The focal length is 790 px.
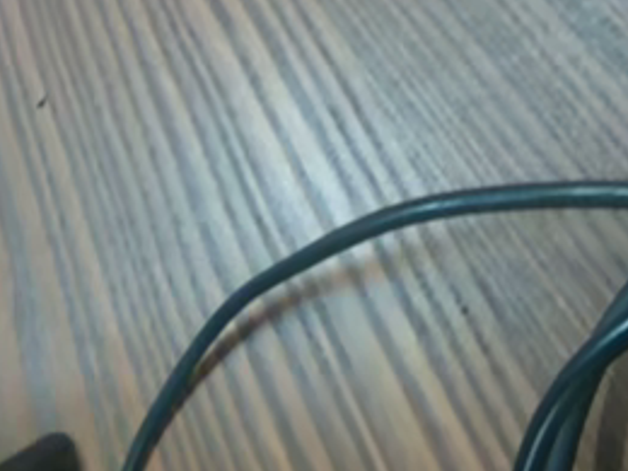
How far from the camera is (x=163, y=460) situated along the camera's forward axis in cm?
18.5

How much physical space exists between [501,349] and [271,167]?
0.203ft

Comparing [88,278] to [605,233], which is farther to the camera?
[88,278]

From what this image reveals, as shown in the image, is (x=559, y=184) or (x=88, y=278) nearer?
(x=559, y=184)

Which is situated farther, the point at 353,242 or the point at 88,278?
the point at 88,278

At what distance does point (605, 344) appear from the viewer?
0.346 ft

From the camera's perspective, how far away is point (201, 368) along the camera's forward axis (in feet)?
0.577

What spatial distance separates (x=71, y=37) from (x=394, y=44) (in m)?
0.110

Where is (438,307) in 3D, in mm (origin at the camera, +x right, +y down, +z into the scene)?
(22, 12, 134)

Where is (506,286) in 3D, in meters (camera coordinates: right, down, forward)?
(0.031, 0.008, 0.125)

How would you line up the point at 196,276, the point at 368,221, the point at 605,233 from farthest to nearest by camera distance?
1. the point at 196,276
2. the point at 368,221
3. the point at 605,233

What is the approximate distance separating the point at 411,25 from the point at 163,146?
7.3cm

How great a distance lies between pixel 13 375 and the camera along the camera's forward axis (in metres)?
0.232

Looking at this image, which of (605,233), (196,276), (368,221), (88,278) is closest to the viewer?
(605,233)

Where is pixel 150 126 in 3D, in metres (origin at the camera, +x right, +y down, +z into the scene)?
(-0.038, -0.026, 0.189)

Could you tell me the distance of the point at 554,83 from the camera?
4.69 inches

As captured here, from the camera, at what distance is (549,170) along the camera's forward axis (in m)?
0.120

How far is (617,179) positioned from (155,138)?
0.112 m

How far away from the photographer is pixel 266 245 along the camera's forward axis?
16.2 centimetres

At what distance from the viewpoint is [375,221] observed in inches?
5.52

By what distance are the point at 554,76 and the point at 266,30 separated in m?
0.067

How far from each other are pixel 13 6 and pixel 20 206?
0.060 metres

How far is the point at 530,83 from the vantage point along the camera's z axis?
0.401 ft
